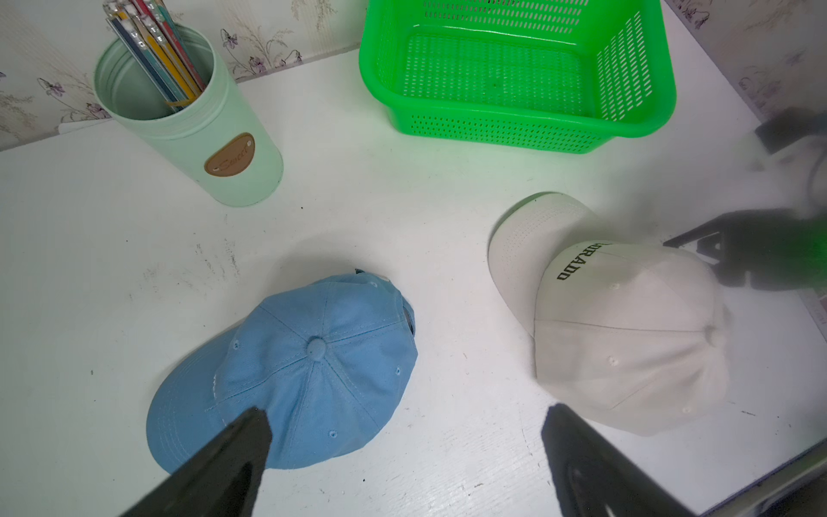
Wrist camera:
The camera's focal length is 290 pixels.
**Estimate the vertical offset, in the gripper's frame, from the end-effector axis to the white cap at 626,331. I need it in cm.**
The TCP, moving up or down in the gripper's frame to center on the white cap at 626,331, needs to go 8.6 centimetres down.

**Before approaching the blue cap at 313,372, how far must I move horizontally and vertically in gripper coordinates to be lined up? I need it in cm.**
To line the gripper up with the blue cap at 313,372 in its own frame, it should move 7.5 centimetres left and 9.4 centimetres down.

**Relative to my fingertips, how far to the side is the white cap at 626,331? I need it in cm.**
Taken left-right from the claw, the white cap at 626,331 is located 19.4 centimetres right.

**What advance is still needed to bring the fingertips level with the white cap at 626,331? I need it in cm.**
For the fingertips to be even with the white cap at 626,331, the arm must advance 13.9 centimetres.

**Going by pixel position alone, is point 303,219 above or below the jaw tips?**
Point 303,219 appears above the jaw tips in the image.

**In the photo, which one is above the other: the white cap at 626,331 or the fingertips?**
In the photo, the white cap at 626,331 is above the fingertips.

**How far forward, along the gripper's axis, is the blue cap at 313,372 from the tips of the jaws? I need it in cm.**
In the pointing direction, the distance still to close between the jaws and the blue cap at 313,372 is 10.5 centimetres.

